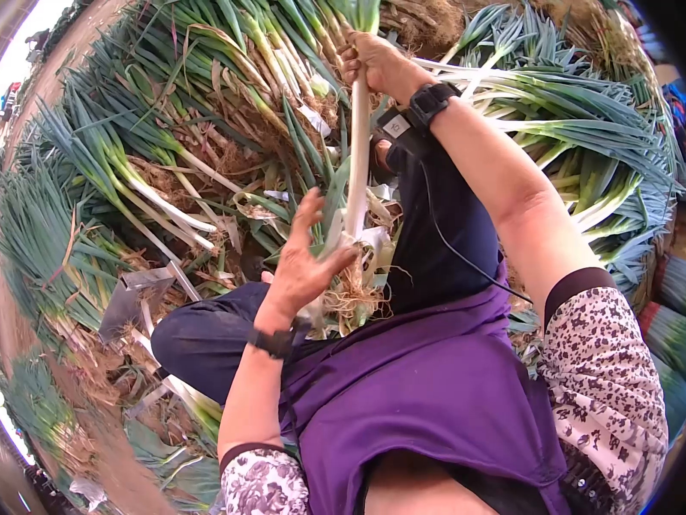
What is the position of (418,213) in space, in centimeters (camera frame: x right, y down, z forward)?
(10.4, -6.0, 34.7)

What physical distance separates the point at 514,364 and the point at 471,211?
0.221 metres

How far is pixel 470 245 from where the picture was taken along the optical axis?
1.094 ft

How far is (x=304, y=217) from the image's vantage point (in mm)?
319

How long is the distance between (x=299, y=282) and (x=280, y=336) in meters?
0.071

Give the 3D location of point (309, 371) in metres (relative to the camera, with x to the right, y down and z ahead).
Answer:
(-0.048, 0.168, 0.364)

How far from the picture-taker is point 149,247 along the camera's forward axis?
2.581ft

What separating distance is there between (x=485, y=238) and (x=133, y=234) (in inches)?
41.30

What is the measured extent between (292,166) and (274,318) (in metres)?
0.546

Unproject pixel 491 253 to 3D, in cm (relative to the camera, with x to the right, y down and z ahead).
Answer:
(21.8, -0.7, 34.4)

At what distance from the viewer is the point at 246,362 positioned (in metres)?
0.289

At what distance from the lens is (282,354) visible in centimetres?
30.8

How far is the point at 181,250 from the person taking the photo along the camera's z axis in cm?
84.1

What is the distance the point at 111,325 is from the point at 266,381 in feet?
2.015

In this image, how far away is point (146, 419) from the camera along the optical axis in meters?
0.934

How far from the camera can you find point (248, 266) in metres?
0.806

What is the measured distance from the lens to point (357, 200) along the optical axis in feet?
1.099
